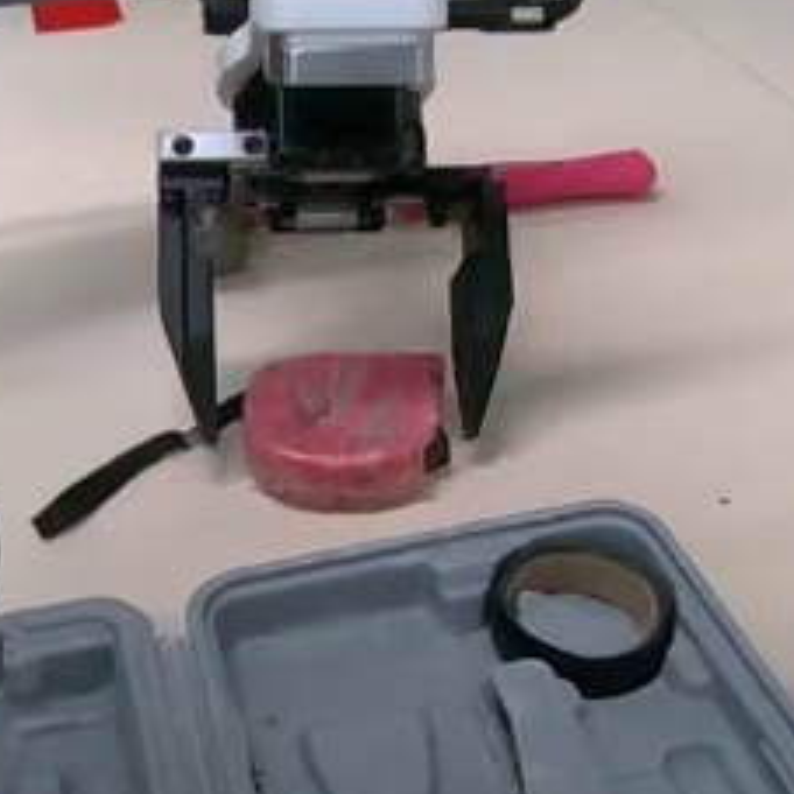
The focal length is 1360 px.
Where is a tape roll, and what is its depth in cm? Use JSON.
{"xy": [631, 585], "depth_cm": 31.3}
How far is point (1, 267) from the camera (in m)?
0.490
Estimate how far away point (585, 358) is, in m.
0.414
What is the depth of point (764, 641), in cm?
31.1
